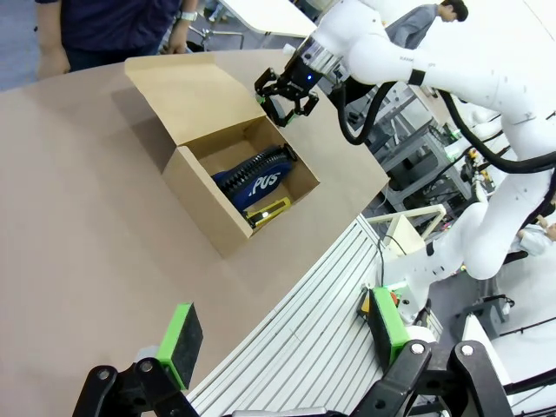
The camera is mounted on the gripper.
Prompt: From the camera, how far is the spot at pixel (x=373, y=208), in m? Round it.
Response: ~2.50 m.

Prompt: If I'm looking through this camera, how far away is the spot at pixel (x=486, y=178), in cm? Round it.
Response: ~234 cm.

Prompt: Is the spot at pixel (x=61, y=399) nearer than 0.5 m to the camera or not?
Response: Yes.

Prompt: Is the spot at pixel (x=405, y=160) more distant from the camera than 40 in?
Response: Yes.

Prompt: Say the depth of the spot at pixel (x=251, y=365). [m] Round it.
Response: ~0.59 m.

